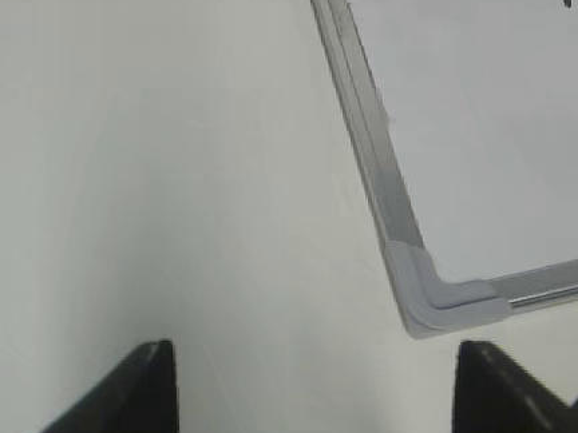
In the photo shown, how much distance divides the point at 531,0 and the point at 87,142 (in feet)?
0.848

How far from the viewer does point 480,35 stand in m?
0.365

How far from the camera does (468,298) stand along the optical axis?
1.017 ft

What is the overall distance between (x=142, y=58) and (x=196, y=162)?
0.075 m

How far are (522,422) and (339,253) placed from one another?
0.774 ft

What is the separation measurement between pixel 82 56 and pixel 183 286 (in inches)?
6.01

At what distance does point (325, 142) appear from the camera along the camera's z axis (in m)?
0.346

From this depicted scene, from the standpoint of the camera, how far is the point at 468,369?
4.12 inches

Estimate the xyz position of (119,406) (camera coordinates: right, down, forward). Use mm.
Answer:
(-23, 26, 92)

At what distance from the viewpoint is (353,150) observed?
345 millimetres

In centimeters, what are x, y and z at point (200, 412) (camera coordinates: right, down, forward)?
(-4.0, 8.8, 29.6)

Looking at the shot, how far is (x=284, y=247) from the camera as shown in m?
0.325

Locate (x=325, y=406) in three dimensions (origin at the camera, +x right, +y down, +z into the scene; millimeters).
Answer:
(16, 85, 294)

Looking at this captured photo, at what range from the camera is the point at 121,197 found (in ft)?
1.118

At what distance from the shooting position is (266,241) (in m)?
0.326

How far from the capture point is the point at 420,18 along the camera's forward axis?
1.218 feet

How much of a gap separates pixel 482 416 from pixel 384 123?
26.1 cm

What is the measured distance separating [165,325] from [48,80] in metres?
0.160
